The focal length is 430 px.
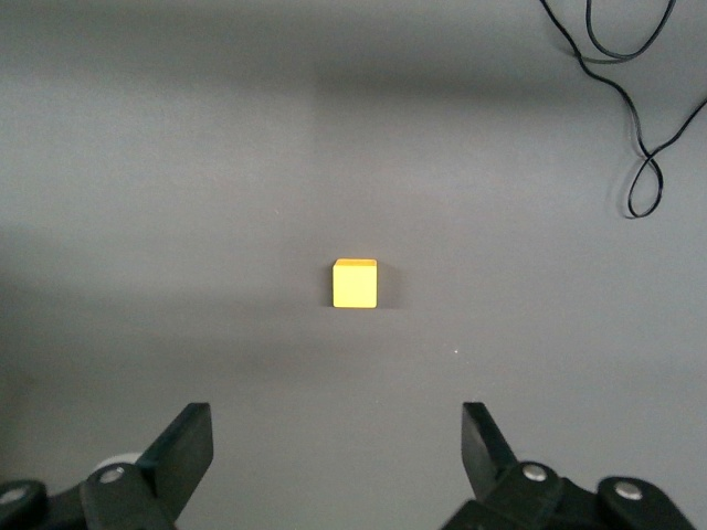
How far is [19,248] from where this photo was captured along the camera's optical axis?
55.6cm

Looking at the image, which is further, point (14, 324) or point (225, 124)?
point (14, 324)

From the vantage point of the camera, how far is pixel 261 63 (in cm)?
51.0

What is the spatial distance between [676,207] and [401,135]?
0.354 metres

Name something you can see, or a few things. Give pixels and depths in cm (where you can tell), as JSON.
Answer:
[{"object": "block", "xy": [354, 284], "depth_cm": 49.4}, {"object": "cable", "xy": [636, 118]}]

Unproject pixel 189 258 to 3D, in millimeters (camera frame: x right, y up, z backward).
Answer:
(-216, 10, -551)

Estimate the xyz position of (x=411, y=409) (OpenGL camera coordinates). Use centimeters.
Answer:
(7.4, -19.3, -57.7)

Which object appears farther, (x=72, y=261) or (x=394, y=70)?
(x=72, y=261)

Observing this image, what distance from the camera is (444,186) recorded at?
0.529 meters

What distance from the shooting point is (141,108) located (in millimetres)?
522

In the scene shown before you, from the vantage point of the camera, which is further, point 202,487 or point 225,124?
point 202,487

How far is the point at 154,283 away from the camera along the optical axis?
0.558 metres

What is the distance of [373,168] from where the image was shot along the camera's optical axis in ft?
1.729

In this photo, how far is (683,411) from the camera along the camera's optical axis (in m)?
0.568

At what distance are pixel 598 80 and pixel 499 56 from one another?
4.75 inches

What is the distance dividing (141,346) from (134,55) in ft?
1.208

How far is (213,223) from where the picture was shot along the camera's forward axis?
0.543m

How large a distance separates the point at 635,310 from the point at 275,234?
1.555 feet
